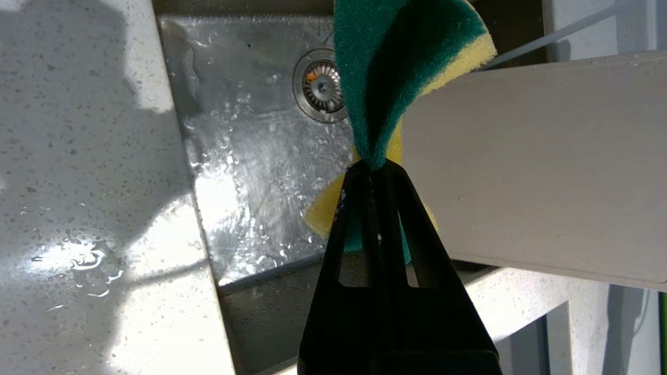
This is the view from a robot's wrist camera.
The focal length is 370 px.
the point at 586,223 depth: 0.320 m
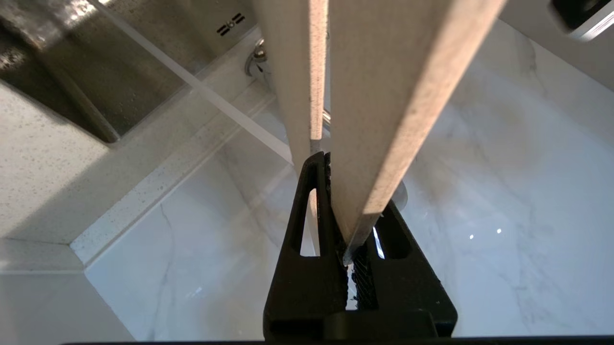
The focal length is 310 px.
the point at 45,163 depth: 0.344 m
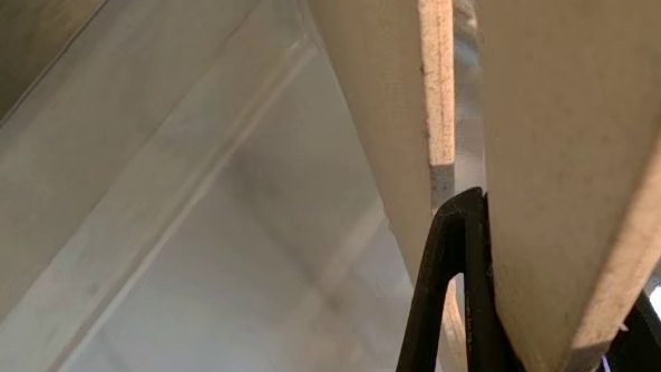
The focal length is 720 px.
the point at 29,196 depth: 0.420 m
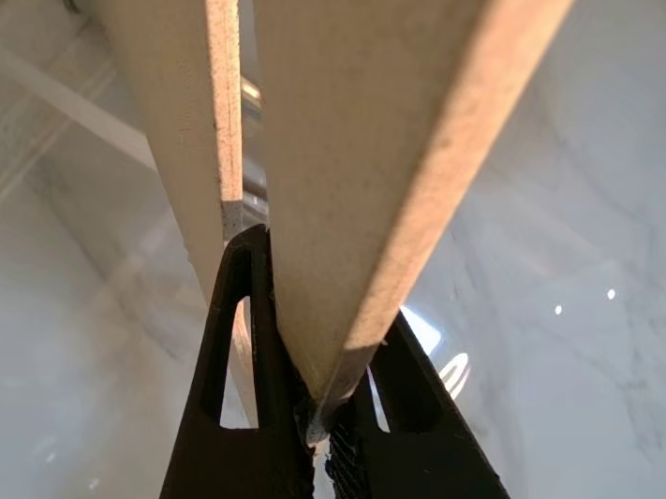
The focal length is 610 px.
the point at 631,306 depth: 0.518 m
